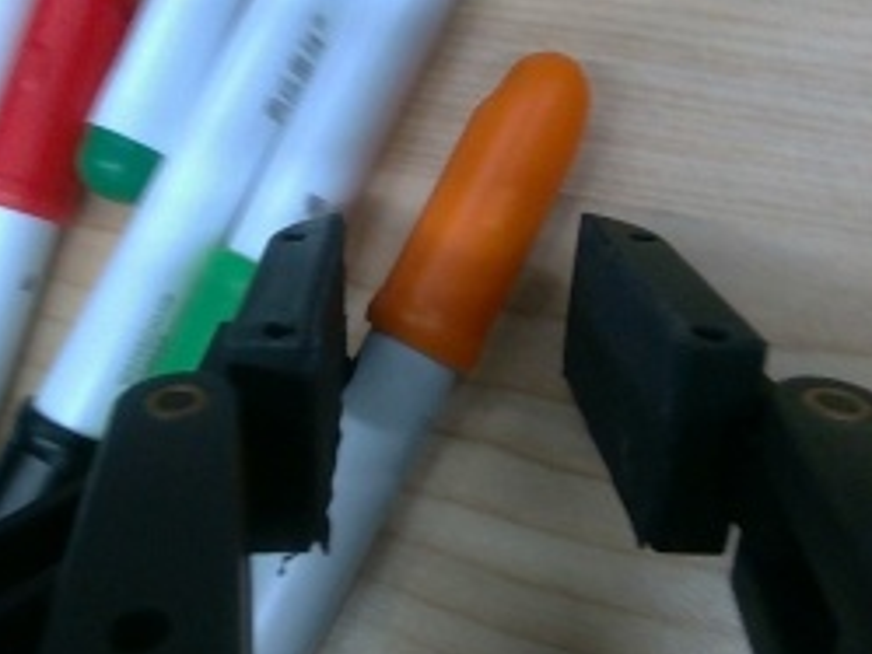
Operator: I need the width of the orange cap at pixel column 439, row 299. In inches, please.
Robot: 0.6 in
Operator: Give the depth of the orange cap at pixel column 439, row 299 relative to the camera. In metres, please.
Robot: 0.104 m
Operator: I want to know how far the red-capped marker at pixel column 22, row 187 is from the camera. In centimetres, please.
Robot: 12.0 cm
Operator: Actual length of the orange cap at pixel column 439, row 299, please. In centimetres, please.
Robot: 4.8 cm
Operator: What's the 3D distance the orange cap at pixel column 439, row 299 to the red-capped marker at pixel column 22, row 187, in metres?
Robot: 0.068 m
